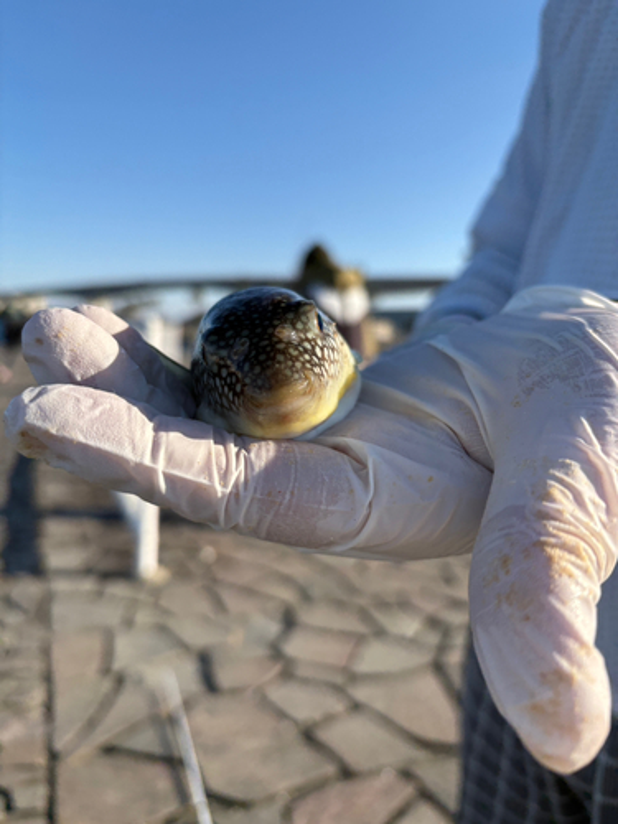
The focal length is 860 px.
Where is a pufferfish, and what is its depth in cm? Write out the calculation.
Position in the image: (272, 366)
Edges: (196, 340), (358, 394)
Size in the image = √((358 - 196)² + (394 - 340)²) = 171 px
Actual size ≈ 4.3 cm
Depth = focal length · actual size / size in the image = 860 · 4.3 / 171 = 21.6 cm
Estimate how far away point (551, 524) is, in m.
0.163
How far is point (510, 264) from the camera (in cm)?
30.5
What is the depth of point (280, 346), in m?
0.212
